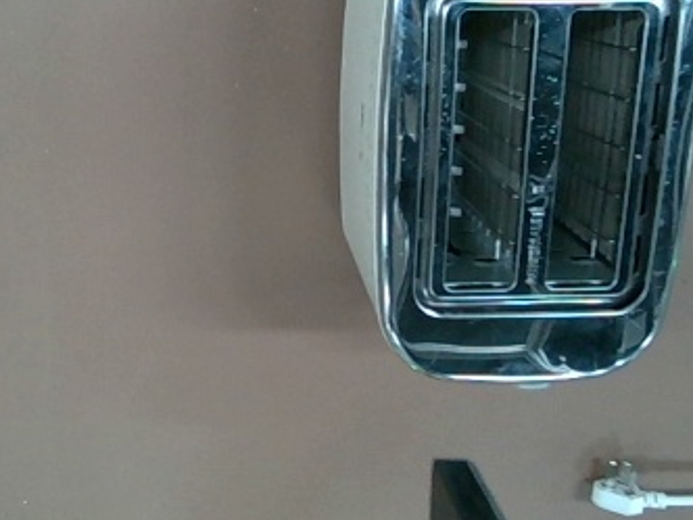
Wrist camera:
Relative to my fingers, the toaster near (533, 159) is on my right.
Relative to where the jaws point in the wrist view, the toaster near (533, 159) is 43 mm up.
